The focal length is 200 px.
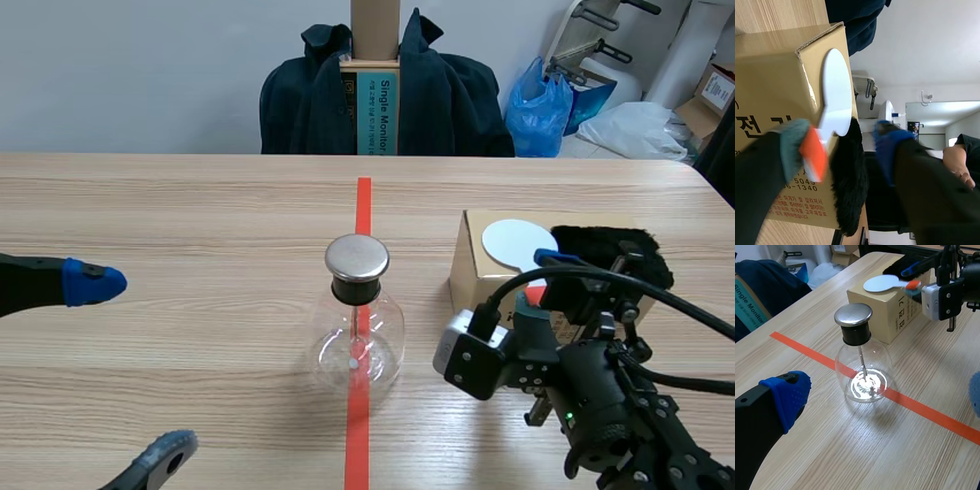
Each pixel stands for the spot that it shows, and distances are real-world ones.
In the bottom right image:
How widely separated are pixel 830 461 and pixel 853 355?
0.521 feet

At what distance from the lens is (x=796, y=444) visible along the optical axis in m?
0.321

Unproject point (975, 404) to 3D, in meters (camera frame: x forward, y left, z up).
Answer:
(0.099, -0.062, -0.019)

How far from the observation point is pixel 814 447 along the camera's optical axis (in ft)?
1.020

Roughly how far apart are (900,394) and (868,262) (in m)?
0.548

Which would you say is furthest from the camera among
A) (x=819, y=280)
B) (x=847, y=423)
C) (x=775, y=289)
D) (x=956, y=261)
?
(x=819, y=280)

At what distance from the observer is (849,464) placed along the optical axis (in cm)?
28.4

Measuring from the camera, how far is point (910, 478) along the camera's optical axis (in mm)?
255

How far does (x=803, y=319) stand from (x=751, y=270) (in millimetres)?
198

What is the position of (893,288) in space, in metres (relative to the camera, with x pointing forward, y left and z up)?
(0.371, -0.067, 0.146)

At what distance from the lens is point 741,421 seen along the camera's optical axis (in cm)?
7.2

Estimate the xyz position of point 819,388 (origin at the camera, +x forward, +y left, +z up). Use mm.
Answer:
(384, 71, -39)

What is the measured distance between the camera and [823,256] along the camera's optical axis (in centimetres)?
229.3

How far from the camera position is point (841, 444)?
305 mm

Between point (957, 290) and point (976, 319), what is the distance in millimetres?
229

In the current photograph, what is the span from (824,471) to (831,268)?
239.8 centimetres

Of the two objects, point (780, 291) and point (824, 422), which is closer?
point (824, 422)

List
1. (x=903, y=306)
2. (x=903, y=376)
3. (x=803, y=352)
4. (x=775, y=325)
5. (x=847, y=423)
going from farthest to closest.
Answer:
(x=775, y=325), (x=803, y=352), (x=903, y=306), (x=903, y=376), (x=847, y=423)

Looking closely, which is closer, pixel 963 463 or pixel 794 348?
pixel 963 463

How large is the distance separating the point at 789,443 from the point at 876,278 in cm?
34.0

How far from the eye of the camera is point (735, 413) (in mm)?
69

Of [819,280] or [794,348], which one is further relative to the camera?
[819,280]
